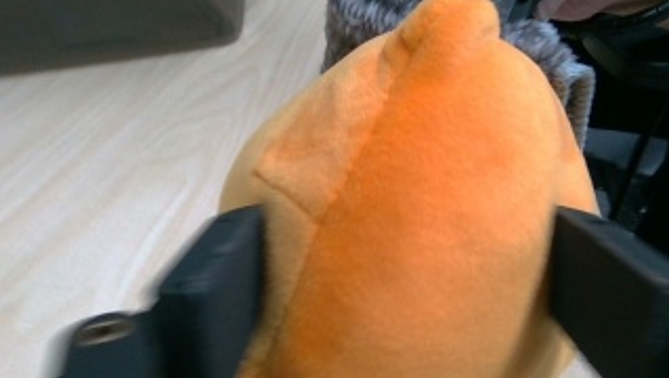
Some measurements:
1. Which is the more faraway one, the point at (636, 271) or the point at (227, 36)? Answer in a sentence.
As for the point at (636, 271) and the point at (227, 36), the farther away is the point at (227, 36).
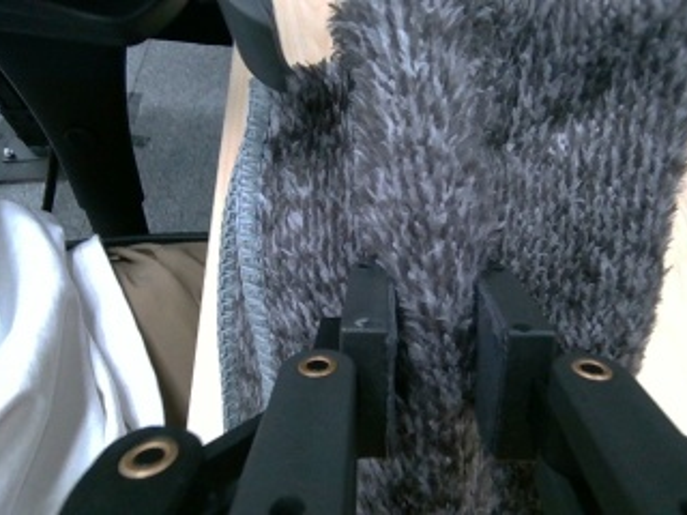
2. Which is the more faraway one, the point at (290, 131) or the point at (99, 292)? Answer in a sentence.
As for the point at (290, 131) and the point at (99, 292), the farther away is the point at (99, 292).
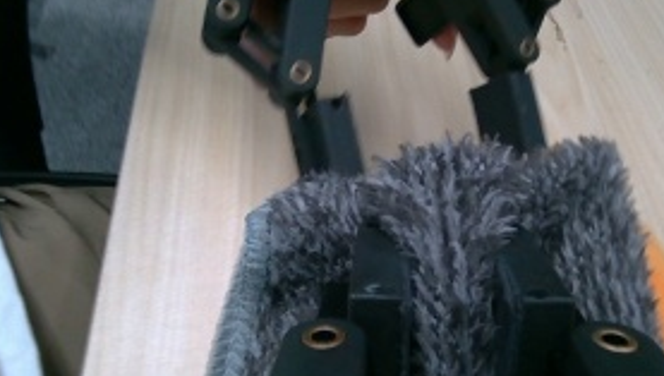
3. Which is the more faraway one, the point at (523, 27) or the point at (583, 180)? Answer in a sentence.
As for the point at (523, 27) and the point at (583, 180), the farther away is the point at (523, 27).
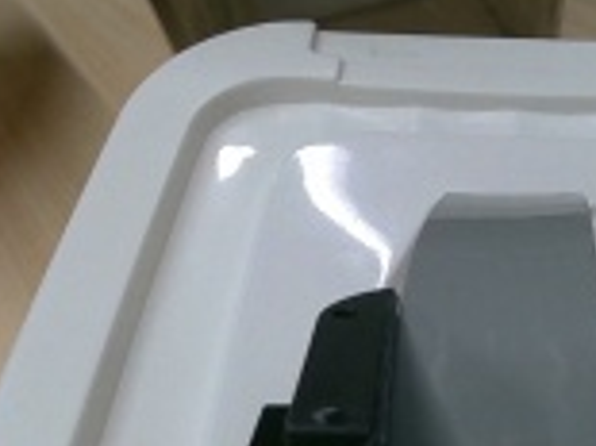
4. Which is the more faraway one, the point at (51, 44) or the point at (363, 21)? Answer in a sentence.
As for the point at (51, 44) and the point at (363, 21), the farther away is the point at (51, 44).
